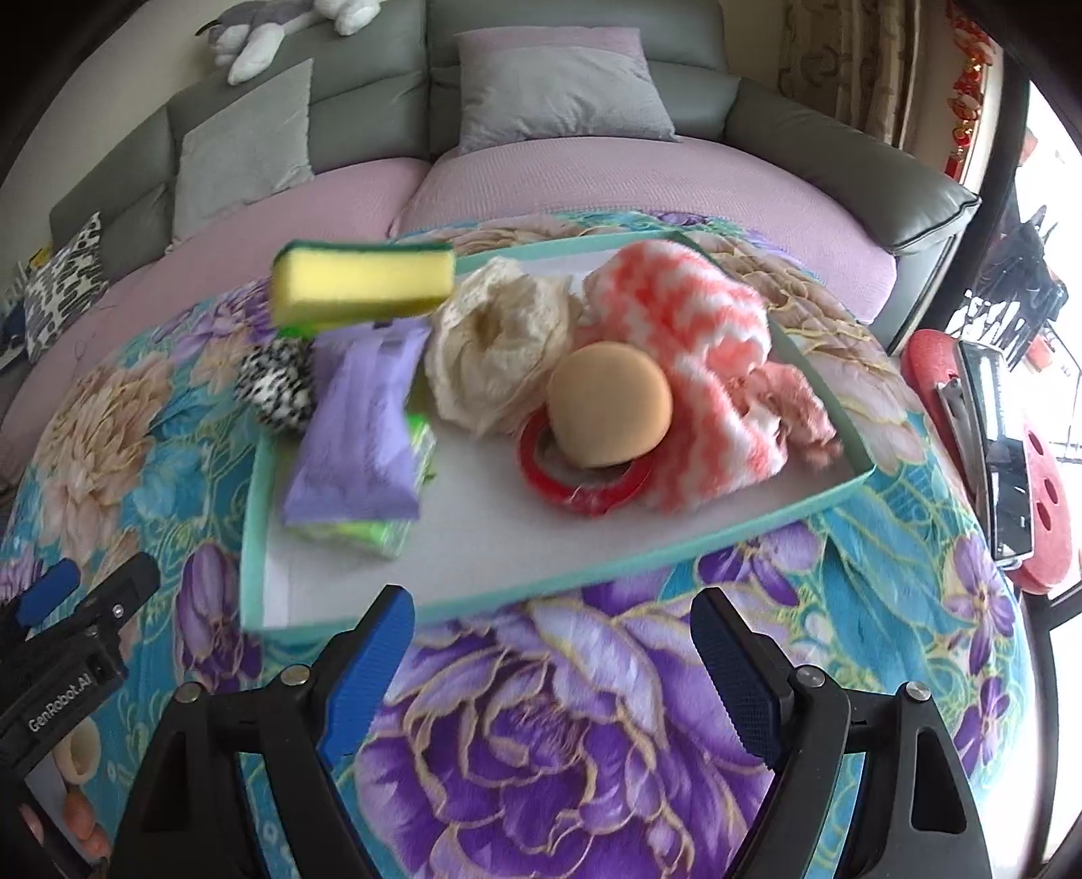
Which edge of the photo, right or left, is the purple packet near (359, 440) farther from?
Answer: right
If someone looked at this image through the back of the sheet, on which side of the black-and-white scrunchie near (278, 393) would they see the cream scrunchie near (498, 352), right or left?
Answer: left
